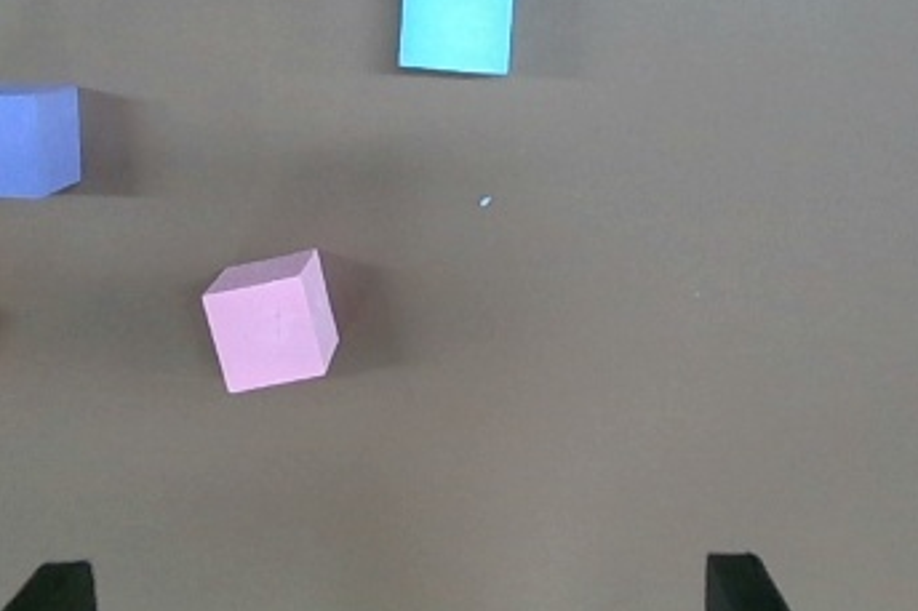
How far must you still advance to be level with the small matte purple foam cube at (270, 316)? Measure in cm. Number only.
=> 42.4
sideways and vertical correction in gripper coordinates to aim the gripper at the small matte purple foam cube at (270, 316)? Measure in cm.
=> 10.0 to the left / 5.7 down
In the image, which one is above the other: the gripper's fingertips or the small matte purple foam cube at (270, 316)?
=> the small matte purple foam cube at (270, 316)
